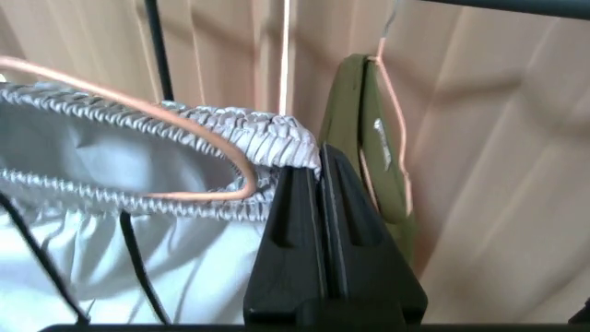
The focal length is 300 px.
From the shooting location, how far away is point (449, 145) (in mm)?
571

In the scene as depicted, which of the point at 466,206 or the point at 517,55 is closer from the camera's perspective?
the point at 517,55

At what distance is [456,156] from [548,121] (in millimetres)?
147

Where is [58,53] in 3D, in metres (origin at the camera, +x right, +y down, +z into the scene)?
(-0.622, -0.297, 0.796)

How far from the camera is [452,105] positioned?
0.523 metres

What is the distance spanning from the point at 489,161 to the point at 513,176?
0.052m

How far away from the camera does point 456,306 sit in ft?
2.706

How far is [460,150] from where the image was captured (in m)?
0.570

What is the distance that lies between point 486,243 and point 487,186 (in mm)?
161

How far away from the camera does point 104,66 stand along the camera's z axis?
771 millimetres

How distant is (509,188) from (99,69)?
0.991 m

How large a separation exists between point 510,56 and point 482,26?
0.065m

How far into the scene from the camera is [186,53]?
681 mm

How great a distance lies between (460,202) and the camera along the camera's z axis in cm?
63.5

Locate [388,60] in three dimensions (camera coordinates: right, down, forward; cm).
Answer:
(16.4, -17.9, 51.1)

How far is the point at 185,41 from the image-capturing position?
66.4 centimetres

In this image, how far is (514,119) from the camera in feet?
1.646

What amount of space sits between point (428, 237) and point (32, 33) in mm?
1123

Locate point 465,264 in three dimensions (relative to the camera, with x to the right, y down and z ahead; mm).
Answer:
(420, 240, 724)

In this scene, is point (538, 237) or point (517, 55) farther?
point (538, 237)
